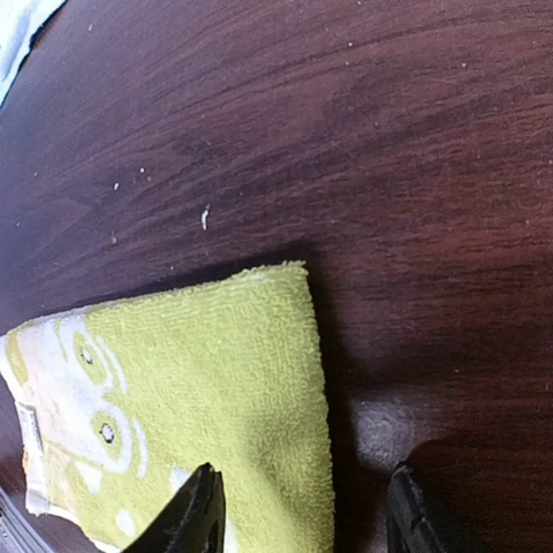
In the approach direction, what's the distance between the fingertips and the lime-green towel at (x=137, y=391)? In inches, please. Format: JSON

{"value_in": 1.6}

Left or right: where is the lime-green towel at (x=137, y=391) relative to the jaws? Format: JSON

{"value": "left"}

